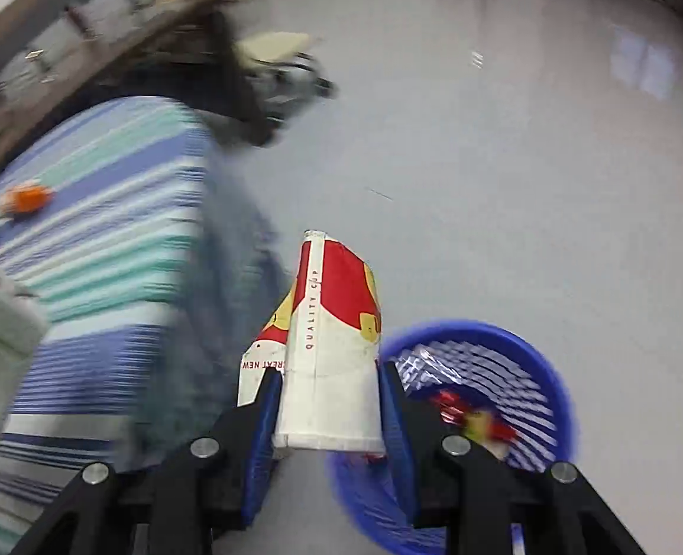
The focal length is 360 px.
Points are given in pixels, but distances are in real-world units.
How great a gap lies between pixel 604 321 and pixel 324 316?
0.723 m

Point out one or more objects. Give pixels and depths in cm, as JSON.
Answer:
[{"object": "blue slotted trash basket", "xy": [530, 354], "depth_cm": 35.4}]

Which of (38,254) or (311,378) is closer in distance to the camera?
(311,378)

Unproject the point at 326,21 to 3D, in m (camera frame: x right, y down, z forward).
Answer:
(-0.066, -1.362, 1.579)

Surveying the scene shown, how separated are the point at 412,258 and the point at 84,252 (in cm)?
61.4

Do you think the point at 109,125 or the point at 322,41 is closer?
the point at 109,125

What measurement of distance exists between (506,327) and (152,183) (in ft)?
2.033

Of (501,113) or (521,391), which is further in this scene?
(501,113)

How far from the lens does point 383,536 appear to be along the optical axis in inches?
10.99

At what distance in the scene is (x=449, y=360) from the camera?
444mm

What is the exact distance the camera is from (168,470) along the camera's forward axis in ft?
0.223

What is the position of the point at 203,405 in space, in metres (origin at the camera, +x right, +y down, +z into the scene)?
(-0.102, 0.094, 0.244)

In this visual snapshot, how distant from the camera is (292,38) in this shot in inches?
37.90

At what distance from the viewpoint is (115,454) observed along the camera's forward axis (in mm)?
152

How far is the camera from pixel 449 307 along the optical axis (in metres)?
0.674

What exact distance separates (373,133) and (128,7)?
171.6 centimetres

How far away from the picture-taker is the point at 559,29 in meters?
1.345

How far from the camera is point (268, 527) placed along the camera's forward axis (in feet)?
1.708
